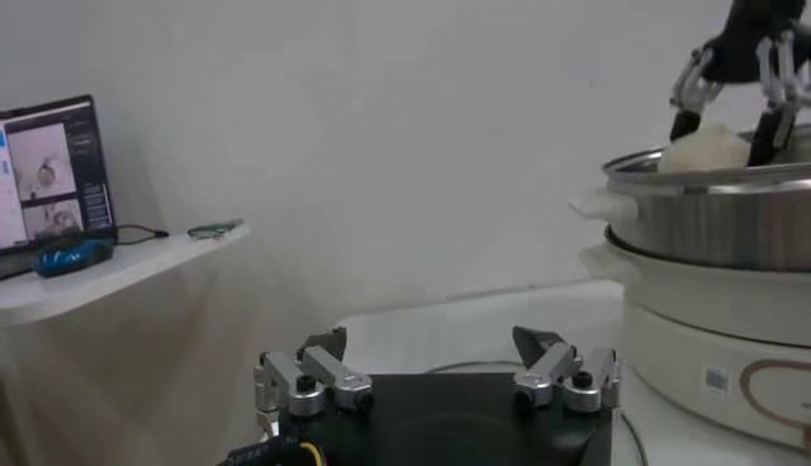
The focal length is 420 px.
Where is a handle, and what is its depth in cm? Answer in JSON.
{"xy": [606, 205], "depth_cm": 37.6}
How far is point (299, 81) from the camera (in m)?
0.704
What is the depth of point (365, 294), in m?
0.768
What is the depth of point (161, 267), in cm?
46.1
